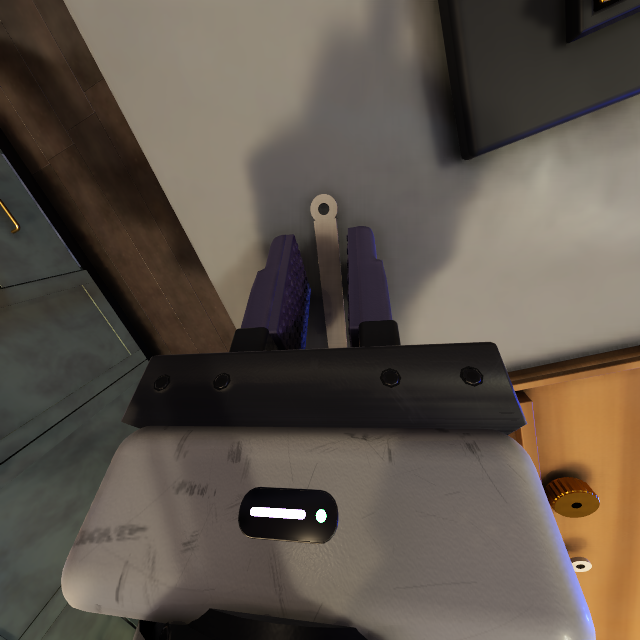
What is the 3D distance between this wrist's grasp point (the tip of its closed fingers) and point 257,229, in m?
0.048

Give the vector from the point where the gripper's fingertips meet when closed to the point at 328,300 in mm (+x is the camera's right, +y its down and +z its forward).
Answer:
(2, 16, 26)

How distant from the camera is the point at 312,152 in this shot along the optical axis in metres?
0.128

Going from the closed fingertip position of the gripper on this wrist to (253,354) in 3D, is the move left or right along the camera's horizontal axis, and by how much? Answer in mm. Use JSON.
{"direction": "left", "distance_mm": 22}

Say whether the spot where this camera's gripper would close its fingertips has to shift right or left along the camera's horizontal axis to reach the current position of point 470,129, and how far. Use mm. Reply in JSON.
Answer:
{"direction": "right", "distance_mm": 57}

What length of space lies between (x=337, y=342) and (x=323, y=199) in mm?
82

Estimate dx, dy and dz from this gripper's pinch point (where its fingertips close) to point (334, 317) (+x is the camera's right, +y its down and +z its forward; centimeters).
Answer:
(0.5, 2.6, 3.0)

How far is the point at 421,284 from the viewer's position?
5.76 inches

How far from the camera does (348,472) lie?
52 millimetres

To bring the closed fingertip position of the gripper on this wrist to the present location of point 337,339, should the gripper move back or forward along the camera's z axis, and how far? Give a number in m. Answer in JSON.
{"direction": "forward", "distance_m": 0.036}

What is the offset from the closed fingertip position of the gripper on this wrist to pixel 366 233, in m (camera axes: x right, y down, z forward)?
(0.015, -0.007, -0.022)

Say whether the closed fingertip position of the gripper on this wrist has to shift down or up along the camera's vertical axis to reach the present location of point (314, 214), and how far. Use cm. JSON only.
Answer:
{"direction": "up", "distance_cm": 2.7}

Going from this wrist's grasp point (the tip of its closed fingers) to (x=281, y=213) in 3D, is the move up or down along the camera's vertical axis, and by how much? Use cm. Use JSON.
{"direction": "up", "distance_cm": 3.0}

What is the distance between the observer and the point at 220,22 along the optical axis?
0.374 feet

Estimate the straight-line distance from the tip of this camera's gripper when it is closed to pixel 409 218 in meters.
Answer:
0.049

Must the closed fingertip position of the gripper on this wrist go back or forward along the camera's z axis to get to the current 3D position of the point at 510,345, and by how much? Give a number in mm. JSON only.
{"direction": "forward", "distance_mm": 25}

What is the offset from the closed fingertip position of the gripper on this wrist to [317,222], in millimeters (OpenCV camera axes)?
(-5, -24, 10)

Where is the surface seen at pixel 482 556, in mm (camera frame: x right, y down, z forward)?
(26, 38, 42)
